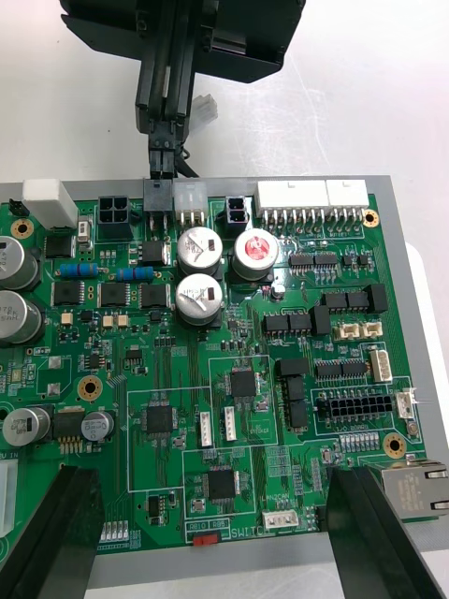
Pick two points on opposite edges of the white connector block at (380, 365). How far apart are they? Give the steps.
Actual size ≈ 1.3 cm
Endpoints: (378, 350), (383, 381)
Apparent size = √((383 − 378)² + (381 − 350)²) = 31 px
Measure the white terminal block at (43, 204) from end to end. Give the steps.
Actual size ≈ 2.1 cm
Endpoints: (24, 204), (75, 204)
Apparent size = 75 − 24 = 51 px
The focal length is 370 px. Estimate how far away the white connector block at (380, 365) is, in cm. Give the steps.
Depth = focal length × actual size ÷ apparent size = 370 × 1.3 ÷ 31 = 15.5 cm
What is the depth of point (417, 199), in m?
0.362
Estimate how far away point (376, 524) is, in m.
0.084
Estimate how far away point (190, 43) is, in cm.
17.1
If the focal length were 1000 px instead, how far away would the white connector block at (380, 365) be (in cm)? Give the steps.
Depth = focal length × actual size ÷ apparent size = 1000 × 1.3 ÷ 31 = 41.9 cm
